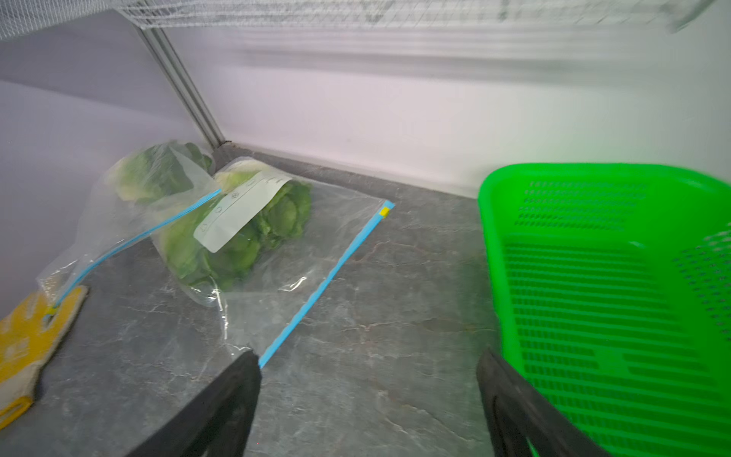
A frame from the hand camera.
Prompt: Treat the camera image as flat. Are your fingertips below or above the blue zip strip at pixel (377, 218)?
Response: Below

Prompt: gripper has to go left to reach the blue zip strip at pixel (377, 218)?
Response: No

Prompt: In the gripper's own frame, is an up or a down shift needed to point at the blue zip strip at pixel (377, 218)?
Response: Down

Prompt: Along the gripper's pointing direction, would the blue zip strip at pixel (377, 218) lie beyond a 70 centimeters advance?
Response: No

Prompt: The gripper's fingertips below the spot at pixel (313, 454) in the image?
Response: No

